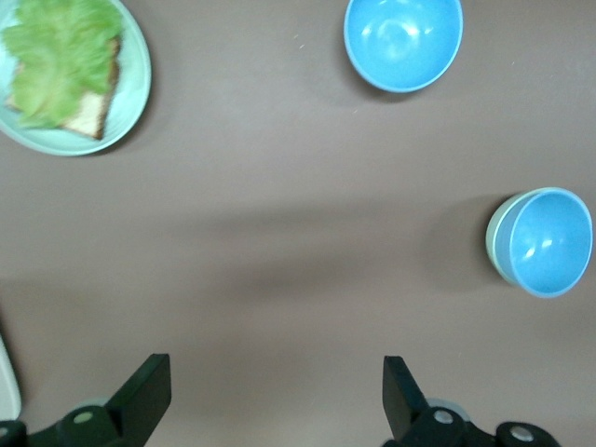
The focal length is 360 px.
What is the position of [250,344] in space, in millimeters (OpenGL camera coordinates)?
(-74, -168, -521)

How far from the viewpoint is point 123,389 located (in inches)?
4.71

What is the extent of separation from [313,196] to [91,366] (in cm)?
40.0

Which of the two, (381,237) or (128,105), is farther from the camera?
(381,237)

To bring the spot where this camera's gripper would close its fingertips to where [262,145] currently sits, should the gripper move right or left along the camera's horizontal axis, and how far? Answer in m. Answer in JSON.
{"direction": "left", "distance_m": 0.040}

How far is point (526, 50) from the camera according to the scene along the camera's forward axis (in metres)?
0.463

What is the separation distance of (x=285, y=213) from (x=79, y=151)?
0.263 m

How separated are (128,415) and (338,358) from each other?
458 millimetres

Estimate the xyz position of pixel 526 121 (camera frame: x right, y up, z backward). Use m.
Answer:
(0.305, 0.143, -0.484)

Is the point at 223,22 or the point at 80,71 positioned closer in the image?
the point at 80,71

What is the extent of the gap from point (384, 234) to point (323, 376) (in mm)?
234

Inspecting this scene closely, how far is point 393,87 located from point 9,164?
0.484 metres

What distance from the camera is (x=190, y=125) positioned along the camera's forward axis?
45.4 cm

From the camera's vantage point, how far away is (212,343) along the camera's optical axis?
516mm

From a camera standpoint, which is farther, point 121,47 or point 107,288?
point 107,288

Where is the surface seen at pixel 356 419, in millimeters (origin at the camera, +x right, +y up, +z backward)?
(87, -302, -564)

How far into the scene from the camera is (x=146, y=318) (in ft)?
1.645

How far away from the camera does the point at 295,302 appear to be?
20.19 inches

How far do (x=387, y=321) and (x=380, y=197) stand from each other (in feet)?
0.607

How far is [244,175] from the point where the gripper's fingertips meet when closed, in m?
0.340

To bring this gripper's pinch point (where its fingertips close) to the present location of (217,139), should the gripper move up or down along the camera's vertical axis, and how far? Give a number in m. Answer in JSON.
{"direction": "up", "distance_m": 0.175}

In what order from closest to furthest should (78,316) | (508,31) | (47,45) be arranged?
1. (47,45)
2. (508,31)
3. (78,316)

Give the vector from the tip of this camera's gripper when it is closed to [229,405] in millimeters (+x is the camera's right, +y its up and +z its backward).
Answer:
(-97, -206, -377)

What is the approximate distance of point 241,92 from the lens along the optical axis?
1.478ft

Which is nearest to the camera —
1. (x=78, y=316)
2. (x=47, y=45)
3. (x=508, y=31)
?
(x=47, y=45)

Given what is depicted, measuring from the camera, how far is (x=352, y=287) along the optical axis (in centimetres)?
51.6

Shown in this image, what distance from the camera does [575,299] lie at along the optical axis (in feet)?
1.801
